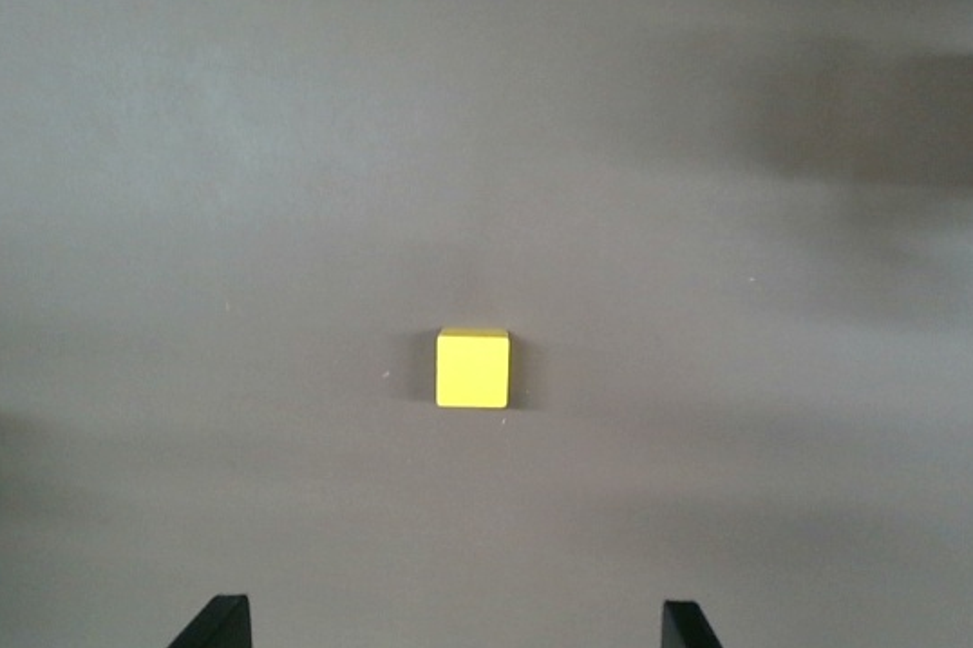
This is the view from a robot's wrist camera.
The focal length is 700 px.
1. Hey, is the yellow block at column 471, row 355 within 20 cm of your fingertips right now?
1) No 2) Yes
1
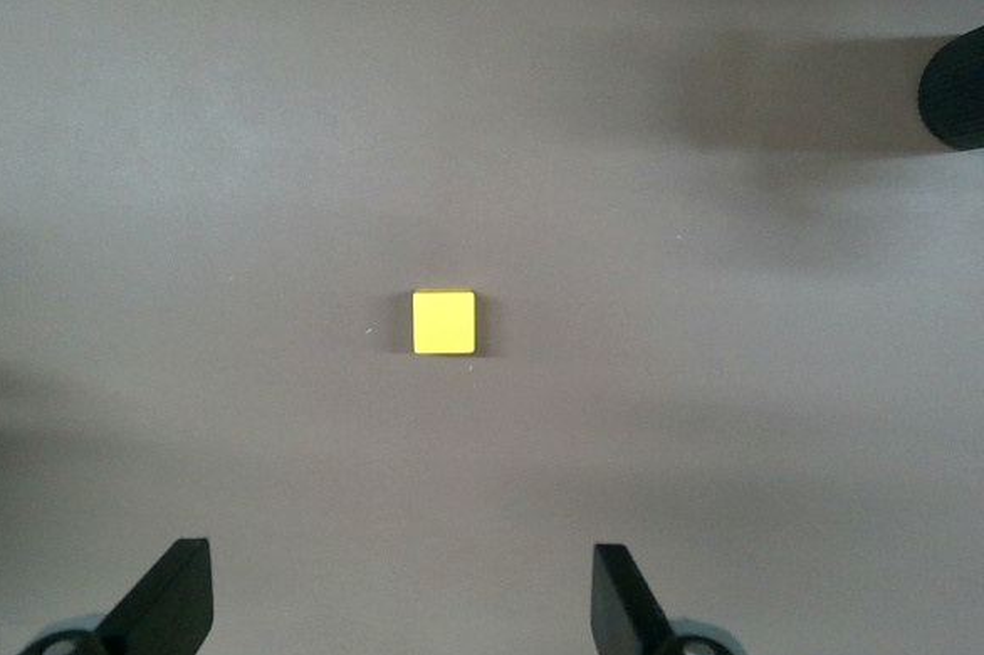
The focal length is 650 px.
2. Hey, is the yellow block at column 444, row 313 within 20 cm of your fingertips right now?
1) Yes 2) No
2
